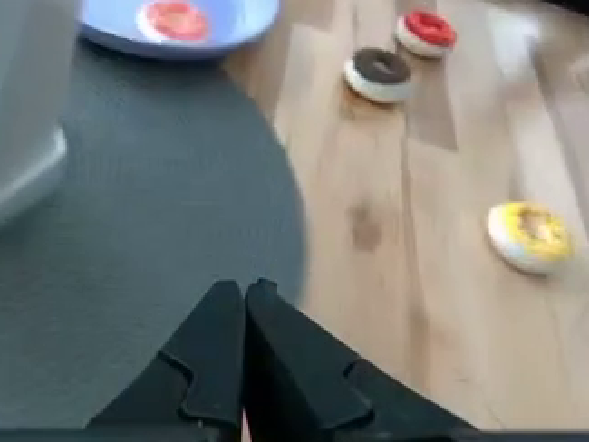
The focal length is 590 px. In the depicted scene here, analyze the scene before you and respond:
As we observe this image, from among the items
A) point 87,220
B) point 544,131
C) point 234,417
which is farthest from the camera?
point 544,131

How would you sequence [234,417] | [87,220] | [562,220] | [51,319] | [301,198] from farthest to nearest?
[562,220], [301,198], [87,220], [51,319], [234,417]

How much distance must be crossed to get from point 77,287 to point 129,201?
58 millimetres

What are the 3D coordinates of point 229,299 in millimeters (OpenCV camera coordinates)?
(-11, 13, 95)

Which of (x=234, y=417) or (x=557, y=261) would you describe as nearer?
(x=234, y=417)

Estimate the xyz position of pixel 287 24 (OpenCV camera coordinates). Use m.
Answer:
(-0.007, -0.152, 0.457)

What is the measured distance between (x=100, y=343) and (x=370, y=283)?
14.8 centimetres

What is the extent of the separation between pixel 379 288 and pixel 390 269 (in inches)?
0.67

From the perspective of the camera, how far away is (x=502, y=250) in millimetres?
373

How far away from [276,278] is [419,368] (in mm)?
83

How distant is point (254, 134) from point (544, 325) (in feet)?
0.644

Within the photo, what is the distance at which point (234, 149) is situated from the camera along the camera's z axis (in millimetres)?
348

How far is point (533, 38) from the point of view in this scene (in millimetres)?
588

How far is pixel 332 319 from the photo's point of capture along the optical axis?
30.3 cm

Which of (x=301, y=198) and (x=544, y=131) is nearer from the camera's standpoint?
(x=301, y=198)

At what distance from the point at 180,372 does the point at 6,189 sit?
9.12 inches

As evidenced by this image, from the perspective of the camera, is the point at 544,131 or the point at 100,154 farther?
the point at 544,131

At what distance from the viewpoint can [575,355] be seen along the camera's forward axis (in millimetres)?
347

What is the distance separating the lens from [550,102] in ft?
1.706

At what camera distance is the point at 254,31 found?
40.5 cm

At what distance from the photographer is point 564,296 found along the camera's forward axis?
37.3 centimetres

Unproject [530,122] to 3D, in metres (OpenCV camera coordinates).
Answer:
(0.179, -0.077, 0.490)

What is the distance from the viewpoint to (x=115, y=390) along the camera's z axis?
0.779ft
